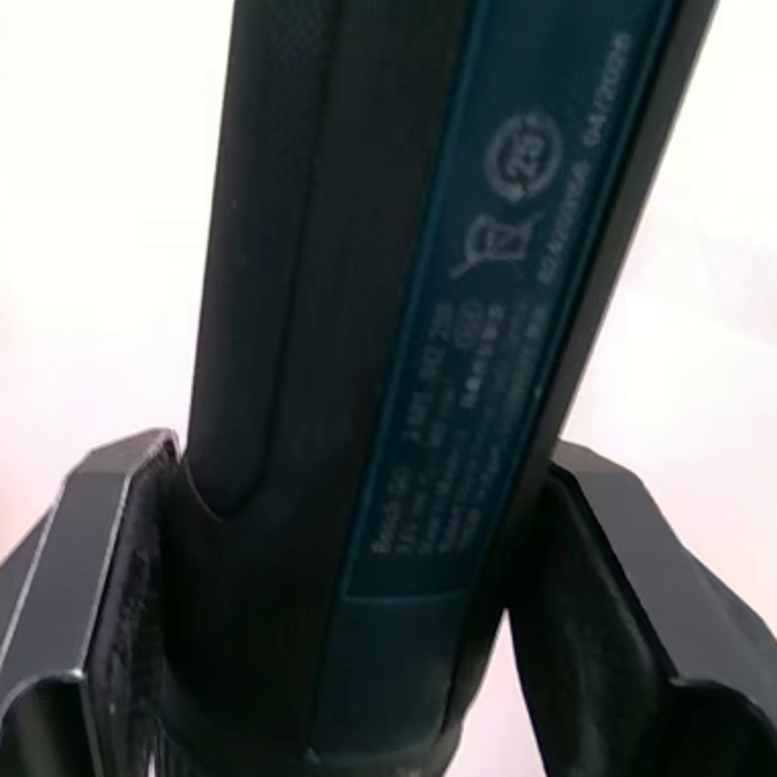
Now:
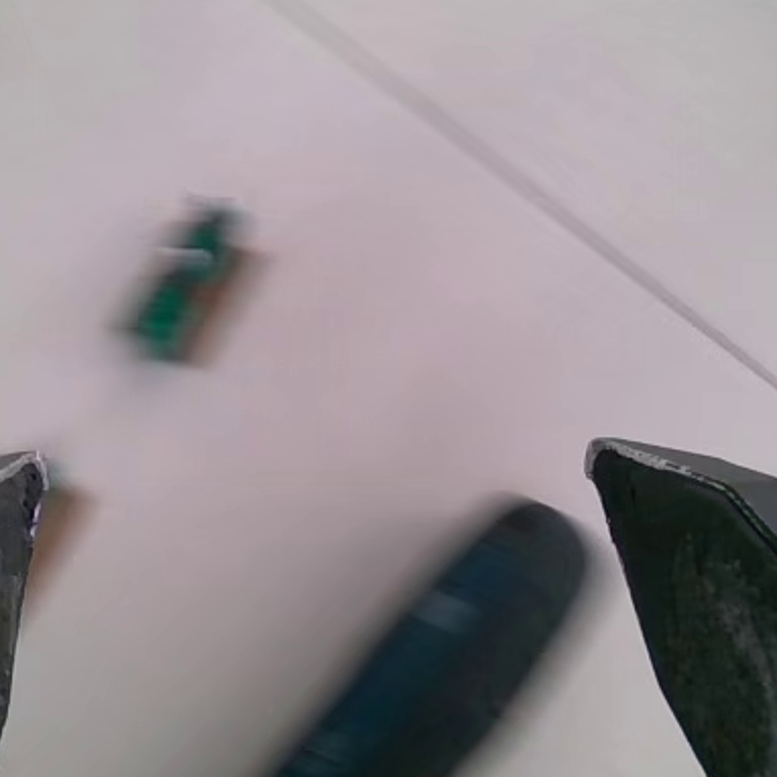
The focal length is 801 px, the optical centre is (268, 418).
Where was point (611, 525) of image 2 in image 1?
on the gripper
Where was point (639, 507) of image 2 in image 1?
on the gripper
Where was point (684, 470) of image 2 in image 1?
on the gripper
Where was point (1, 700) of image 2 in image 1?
on the gripper
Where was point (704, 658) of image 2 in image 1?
on the gripper
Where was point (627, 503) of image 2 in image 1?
on the gripper
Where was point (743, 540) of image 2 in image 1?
on the gripper
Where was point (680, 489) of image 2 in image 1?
on the gripper
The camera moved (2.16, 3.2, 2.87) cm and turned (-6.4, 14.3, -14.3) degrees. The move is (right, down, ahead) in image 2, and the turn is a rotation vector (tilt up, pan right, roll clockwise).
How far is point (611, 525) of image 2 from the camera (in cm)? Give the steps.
In image 1: it moves with the camera, so can't triangulate
Depth ≈ 10.0 cm
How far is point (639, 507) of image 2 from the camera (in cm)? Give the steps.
In image 1: it moves with the camera, so can't triangulate
Depth ≈ 9.0 cm
